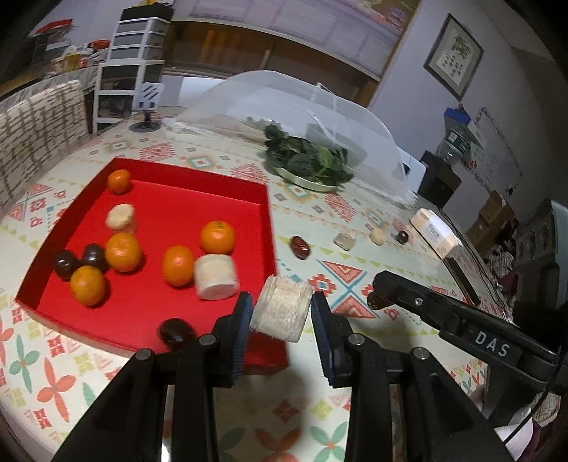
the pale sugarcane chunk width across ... 2.8 cm
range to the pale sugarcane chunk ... 10.6 cm
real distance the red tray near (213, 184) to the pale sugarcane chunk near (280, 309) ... 22.8 cm
